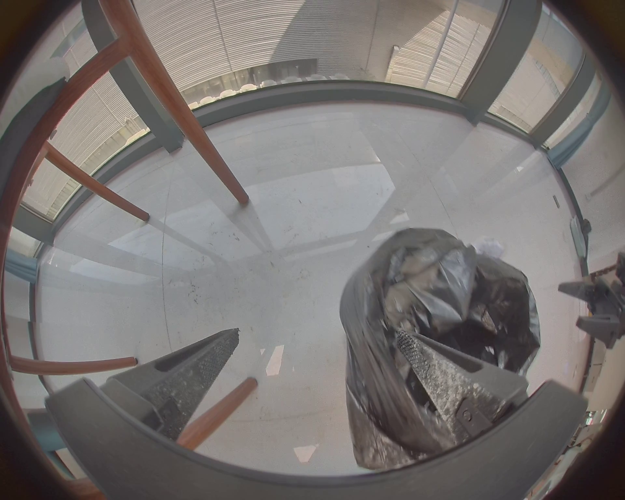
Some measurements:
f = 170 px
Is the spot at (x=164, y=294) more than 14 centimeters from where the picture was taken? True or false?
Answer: true
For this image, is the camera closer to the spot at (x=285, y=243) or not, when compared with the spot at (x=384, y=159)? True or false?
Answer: true
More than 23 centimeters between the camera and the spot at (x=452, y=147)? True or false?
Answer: true
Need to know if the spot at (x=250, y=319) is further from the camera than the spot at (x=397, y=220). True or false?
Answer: false
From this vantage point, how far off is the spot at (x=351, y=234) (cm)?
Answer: 38.3
